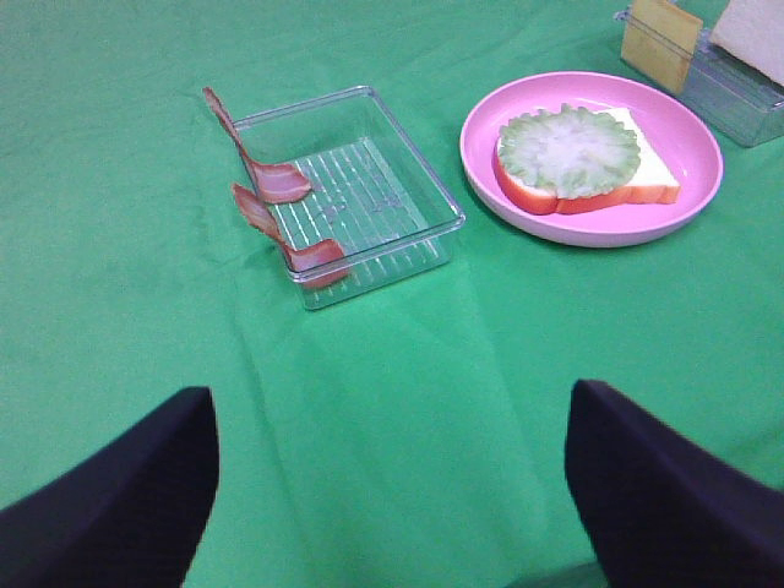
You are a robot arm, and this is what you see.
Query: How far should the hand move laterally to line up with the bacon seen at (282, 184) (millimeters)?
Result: 88mm left
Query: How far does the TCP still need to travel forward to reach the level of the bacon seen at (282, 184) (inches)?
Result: 16.5in
